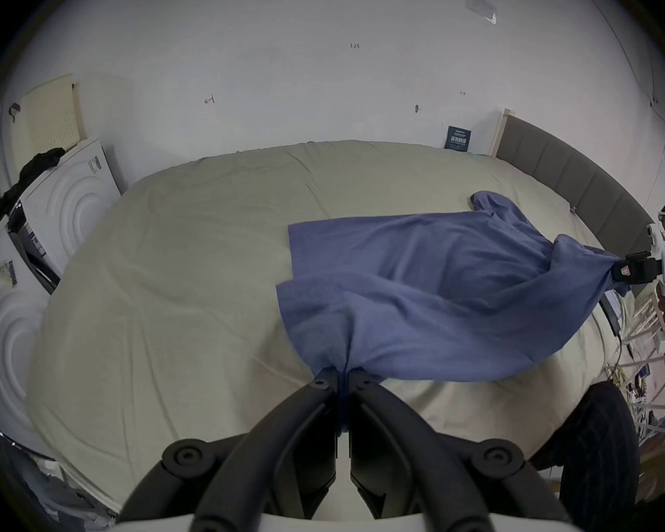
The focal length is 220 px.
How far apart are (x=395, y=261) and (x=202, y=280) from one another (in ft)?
1.006

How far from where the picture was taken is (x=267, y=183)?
0.536 m

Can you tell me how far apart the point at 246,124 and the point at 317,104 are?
13.22 inches

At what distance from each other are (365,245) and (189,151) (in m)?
1.053

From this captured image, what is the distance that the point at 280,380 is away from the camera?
0.217 meters

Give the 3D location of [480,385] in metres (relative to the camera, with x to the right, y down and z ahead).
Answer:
(0.191, 0.154, 0.206)

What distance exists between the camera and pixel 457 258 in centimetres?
30.2

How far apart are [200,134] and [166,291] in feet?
2.967

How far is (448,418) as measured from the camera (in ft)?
0.605

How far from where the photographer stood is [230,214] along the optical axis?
435mm

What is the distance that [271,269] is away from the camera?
325 mm

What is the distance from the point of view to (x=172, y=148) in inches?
30.97

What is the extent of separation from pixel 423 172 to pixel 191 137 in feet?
3.412

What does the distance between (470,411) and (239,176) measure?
752 millimetres

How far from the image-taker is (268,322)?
26.5cm

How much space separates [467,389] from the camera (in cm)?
20.5

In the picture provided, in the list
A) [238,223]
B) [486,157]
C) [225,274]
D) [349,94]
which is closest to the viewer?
[225,274]

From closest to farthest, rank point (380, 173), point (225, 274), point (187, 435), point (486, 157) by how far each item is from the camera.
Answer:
point (187, 435) → point (225, 274) → point (380, 173) → point (486, 157)

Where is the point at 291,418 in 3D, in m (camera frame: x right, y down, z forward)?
(-0.015, 0.053, 0.062)

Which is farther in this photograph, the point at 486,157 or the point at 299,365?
the point at 486,157

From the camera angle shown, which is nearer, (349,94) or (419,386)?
(419,386)

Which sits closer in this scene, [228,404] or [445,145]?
[228,404]

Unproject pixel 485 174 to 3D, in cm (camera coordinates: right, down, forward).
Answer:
(62.0, -38.4, 68.6)
